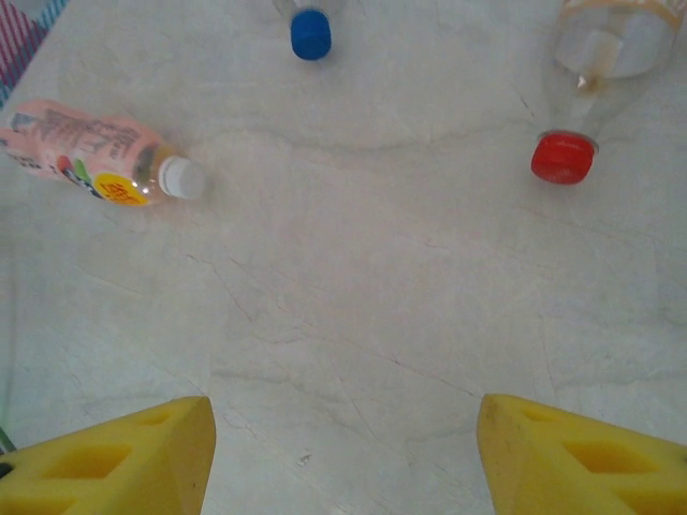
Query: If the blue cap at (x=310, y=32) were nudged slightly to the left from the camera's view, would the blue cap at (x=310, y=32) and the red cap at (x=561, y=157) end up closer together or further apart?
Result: Further apart.
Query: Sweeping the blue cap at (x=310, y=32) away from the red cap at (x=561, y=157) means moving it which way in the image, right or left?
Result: Left.
